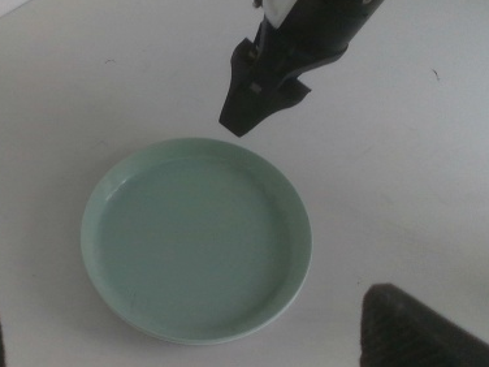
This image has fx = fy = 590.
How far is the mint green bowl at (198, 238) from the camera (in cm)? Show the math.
True span ≈ 19.2 cm
Opposite edges: (81, 242), (310, 242)
Apparent span = 310 − 81 = 229 px
Depth = focal length × true span / apparent span = 590 × 19.2 / 229 = 49.5 cm
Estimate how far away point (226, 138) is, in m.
0.59
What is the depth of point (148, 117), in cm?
61.4
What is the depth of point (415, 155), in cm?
56.3
